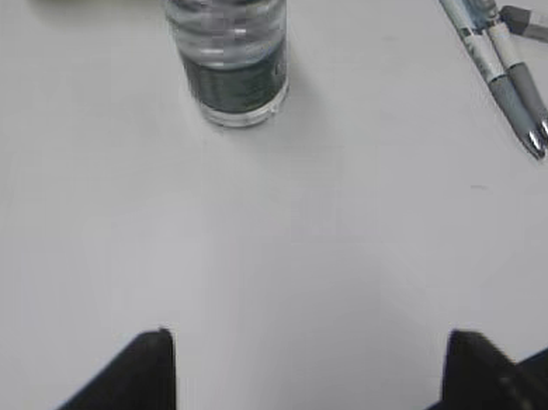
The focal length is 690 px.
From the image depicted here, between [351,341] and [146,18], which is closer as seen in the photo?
[351,341]

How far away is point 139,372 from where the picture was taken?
10.0 cm

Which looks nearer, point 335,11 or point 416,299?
point 416,299

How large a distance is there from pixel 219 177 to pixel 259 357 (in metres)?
0.10

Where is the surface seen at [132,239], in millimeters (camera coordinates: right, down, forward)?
(-80, 19, 394)

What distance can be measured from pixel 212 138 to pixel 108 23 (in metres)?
0.10

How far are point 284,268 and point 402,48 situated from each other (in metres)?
0.16

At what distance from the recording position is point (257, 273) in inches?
15.21

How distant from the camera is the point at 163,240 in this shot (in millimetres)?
393

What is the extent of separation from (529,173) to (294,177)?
13.7cm

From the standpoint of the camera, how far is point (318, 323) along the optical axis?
377 mm

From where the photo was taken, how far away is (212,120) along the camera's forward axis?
40.1 centimetres

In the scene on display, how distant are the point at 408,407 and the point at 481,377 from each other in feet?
0.92

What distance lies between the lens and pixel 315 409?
364mm

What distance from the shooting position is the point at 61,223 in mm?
398

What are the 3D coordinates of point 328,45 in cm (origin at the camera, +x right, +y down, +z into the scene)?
(3.4, -9.9, 42.7)

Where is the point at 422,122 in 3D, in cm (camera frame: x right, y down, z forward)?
(8.9, -4.9, 41.1)

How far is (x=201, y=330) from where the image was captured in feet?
1.24

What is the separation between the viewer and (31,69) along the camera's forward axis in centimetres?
42.7

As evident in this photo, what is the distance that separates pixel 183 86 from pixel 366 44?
11.6 cm
